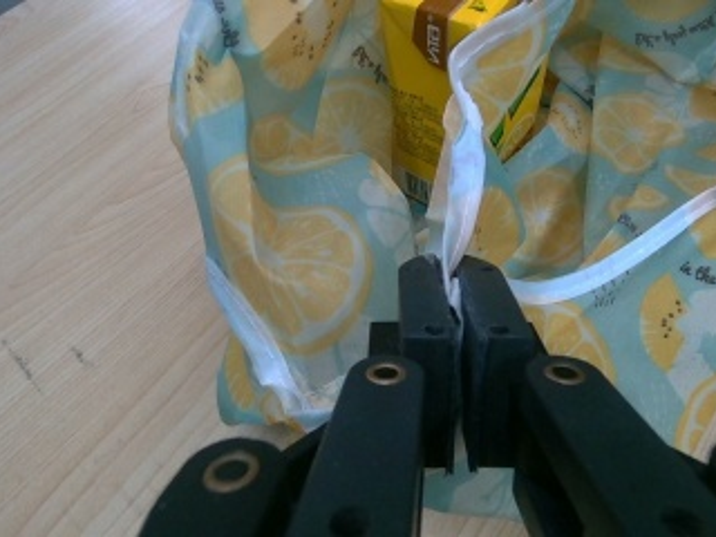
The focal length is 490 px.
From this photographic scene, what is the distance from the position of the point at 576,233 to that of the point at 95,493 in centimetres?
23.2

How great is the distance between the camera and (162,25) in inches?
14.29

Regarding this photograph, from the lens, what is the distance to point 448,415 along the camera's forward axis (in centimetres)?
8.2

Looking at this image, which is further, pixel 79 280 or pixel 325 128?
pixel 79 280

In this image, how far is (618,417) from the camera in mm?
59

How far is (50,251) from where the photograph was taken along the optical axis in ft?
0.892

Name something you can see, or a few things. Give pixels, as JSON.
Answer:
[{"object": "carton", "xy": [439, 77]}]

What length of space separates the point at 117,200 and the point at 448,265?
23.5cm

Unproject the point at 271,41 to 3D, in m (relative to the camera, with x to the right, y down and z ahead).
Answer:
(-0.025, -0.067, 0.145)

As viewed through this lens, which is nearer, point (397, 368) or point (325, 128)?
point (397, 368)

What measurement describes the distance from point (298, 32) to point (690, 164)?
0.173 metres

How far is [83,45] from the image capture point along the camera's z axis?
364 mm

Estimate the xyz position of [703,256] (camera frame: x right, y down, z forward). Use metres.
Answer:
(0.130, -0.005, 0.172)

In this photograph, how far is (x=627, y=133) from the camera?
21.7 cm

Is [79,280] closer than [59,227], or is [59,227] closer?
[79,280]

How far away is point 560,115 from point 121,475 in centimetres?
25.0

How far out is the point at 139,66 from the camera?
342 millimetres

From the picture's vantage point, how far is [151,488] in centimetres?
20.1
